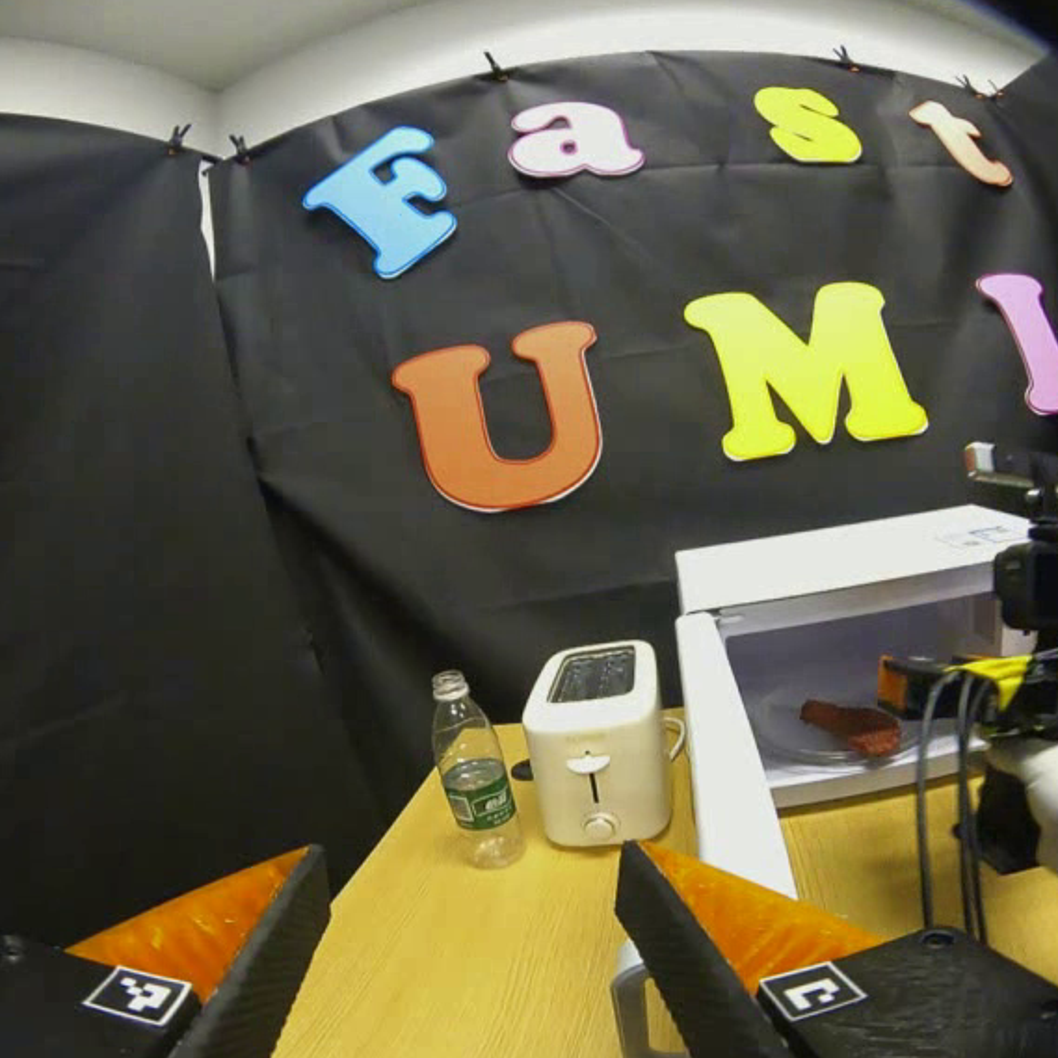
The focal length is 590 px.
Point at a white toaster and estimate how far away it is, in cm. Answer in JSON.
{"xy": [594, 718], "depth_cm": 46.6}
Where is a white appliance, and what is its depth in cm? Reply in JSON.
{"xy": [817, 601], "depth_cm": 39.6}
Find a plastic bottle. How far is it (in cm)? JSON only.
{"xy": [469, 765], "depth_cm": 47.1}
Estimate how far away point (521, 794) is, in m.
0.623
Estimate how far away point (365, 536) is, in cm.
87.3
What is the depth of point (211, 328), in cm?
77.6
